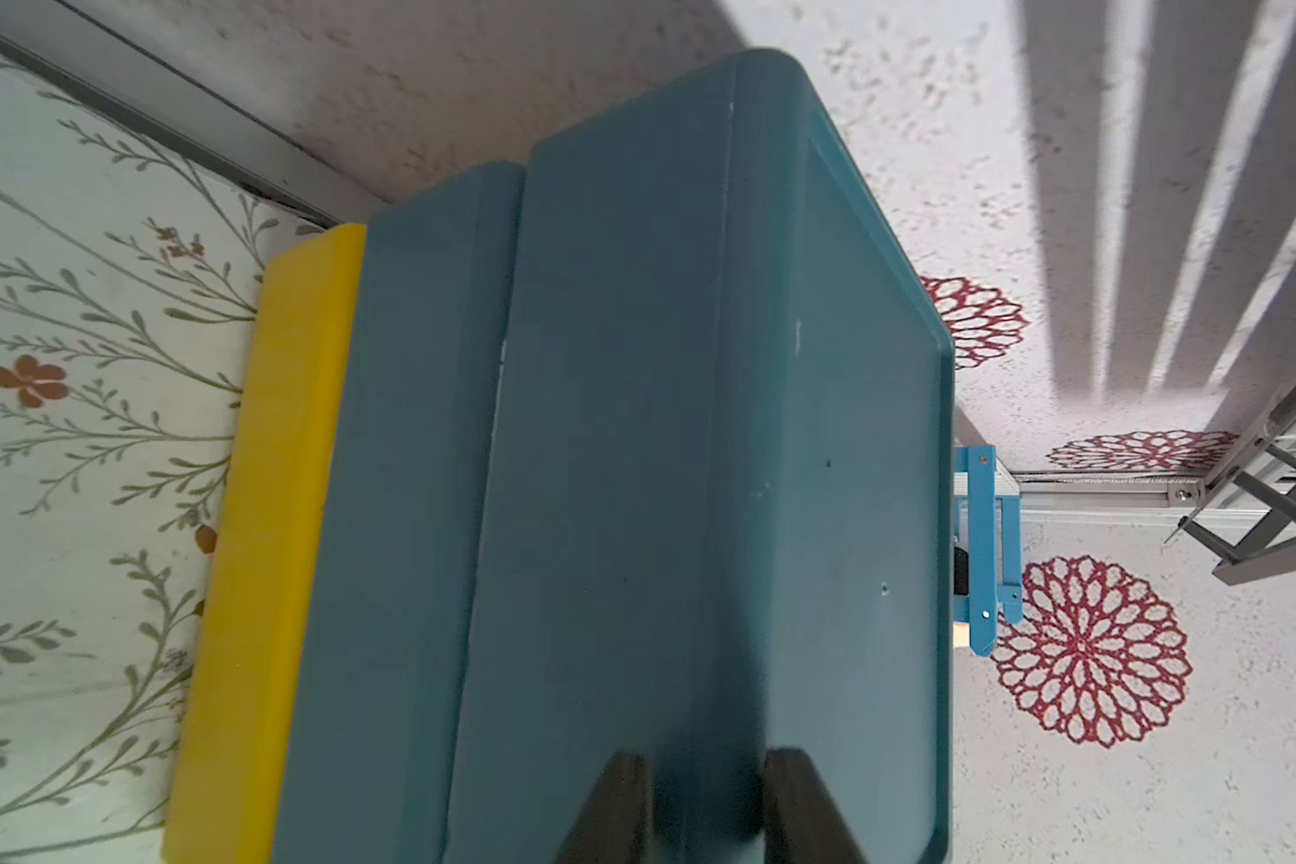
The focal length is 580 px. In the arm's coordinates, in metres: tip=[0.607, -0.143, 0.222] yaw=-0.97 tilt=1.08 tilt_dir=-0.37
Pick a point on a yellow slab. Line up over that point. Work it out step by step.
Yellow slab: pixel (263, 567)
Spot straight below the gripper: (721, 779)
Offset right in the image ≈ -0.009 m
Offset up in the image ≈ 0.023 m
Image right, in the arm's axes = (cos(yaw), sin(yaw)) = (cos(-0.97), sin(-0.97)) = (0.565, -0.825)
Image up, in the arm's axes = (-sin(yaw), cos(yaw)) = (0.825, 0.565)
Move = offset right * image right + offset up * image up = -0.009 * (0.565, -0.825) + 0.023 * (0.825, 0.565) = (0.014, 0.020) m
Target = tip + move = (0.607, -0.143) + (0.014, 0.020) = (0.621, -0.123) m
Distance to move = sqrt(0.014^2 + 0.020^2) = 0.024 m
Lined up already (within 0.02 m)? 0.024 >= 0.02, so no
